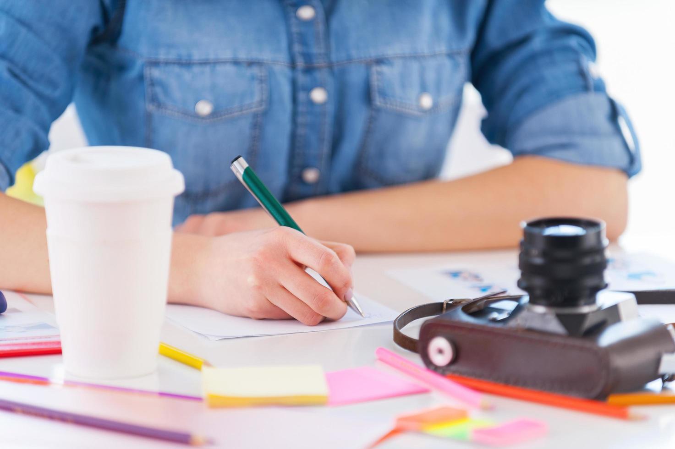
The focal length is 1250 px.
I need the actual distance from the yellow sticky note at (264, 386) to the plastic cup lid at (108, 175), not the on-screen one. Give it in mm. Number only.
155
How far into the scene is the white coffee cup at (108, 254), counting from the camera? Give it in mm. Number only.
734
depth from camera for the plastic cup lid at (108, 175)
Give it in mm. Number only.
719
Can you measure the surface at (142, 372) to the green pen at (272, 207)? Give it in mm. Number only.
211
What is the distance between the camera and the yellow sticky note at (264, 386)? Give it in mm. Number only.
745
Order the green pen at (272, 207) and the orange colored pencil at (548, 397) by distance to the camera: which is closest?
orange colored pencil
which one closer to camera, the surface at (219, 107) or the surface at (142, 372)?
surface at (142, 372)
